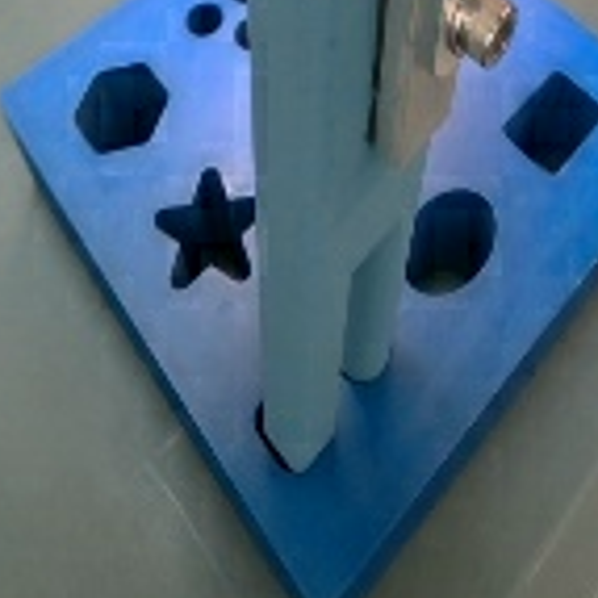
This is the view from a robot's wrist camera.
the spot at <77, 27> distance to camera	38.8 cm.
depth offset the spot at <240, 27> relative to the spot at <541, 533>	4.8 cm.
sensor-to-spot at <299, 232> distance	14.5 cm.
the spot at <407, 583> camera distance	26.2 cm.
the spot at <48, 524> distance to camera	27.7 cm.
true distance the spot at <407, 583> to the spot at <77, 27>	29.8 cm.
3D distance between the spot at <240, 27> and the spot at <48, 524>	18.7 cm.
